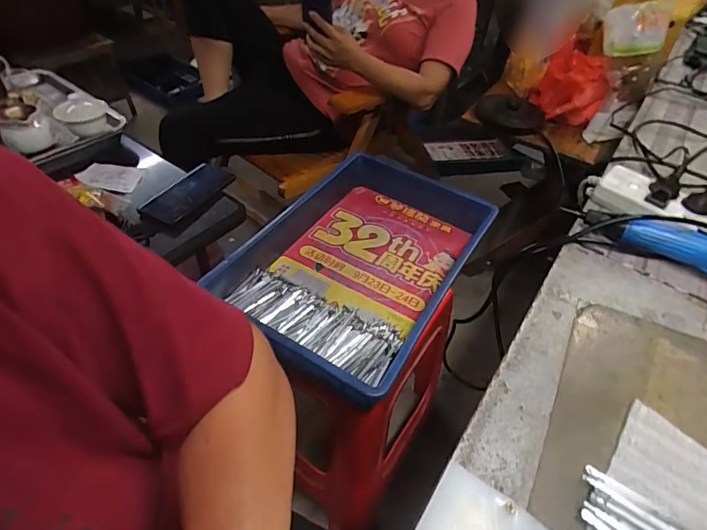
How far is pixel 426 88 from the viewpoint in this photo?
0.952m

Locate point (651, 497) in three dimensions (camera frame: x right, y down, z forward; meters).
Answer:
(0.227, 0.177, 0.326)

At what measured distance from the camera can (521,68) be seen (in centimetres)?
91.7

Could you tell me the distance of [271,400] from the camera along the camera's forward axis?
289 mm

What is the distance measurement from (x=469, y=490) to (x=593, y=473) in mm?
102

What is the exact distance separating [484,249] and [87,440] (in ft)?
3.773

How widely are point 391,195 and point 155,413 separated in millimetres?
630

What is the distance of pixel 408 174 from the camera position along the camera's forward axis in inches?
29.66

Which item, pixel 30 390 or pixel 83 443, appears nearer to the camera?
pixel 30 390

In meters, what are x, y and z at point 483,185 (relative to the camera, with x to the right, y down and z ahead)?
(0.473, -0.289, 1.555)

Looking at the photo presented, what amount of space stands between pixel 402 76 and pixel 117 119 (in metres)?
0.559

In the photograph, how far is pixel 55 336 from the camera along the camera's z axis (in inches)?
7.11

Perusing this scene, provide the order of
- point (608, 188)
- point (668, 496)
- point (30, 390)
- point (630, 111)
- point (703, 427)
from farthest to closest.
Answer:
1. point (630, 111)
2. point (608, 188)
3. point (703, 427)
4. point (668, 496)
5. point (30, 390)

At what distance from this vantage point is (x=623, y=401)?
37.9 cm

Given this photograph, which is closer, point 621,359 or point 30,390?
point 30,390

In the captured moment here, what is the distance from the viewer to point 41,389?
0.178 metres

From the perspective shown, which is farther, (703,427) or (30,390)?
(703,427)

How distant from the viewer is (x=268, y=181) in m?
1.130

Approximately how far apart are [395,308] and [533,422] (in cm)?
30.0

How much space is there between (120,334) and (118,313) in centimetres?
1.1

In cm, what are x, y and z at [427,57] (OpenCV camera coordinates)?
(17.9, -50.3, 103.9)

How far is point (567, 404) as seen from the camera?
1.243ft

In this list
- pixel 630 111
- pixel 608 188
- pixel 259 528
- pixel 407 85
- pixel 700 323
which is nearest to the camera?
pixel 259 528
